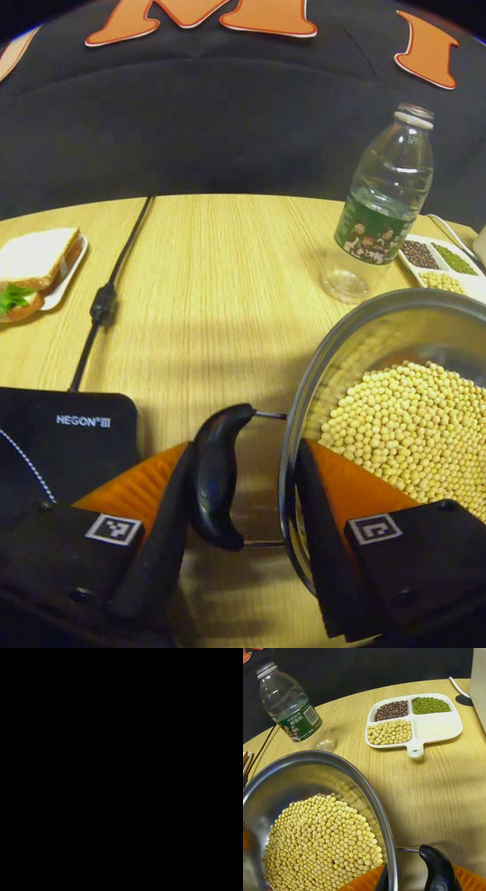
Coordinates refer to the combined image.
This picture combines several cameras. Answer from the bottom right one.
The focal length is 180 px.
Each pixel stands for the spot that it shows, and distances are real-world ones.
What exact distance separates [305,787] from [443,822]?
0.187 meters

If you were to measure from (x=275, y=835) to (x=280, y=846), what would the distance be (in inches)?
0.89

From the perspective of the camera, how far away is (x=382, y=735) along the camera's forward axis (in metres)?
0.258

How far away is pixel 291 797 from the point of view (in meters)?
0.242

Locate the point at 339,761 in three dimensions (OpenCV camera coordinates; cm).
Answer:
(-2.5, -0.9, 17.0)

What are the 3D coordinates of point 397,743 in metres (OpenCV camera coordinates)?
(0.045, -0.043, 0.245)

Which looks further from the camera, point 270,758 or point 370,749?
point 270,758

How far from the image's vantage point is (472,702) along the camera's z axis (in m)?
0.283

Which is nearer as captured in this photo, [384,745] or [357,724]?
[384,745]

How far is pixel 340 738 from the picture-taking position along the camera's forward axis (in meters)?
0.335

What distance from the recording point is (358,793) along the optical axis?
0.555 ft

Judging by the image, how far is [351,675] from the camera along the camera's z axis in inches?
16.87

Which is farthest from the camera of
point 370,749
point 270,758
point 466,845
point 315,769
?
point 270,758

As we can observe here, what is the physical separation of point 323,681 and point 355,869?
20.85 inches

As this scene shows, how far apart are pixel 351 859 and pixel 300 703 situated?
0.809 feet

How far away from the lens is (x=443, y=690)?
34.5 centimetres

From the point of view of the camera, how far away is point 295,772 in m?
0.218
